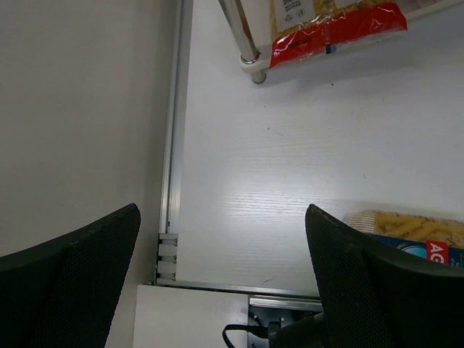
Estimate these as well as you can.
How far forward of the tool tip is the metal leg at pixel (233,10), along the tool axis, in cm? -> 28.8 centimetres
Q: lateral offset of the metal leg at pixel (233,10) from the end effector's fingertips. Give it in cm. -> 0.5 centimetres to the right
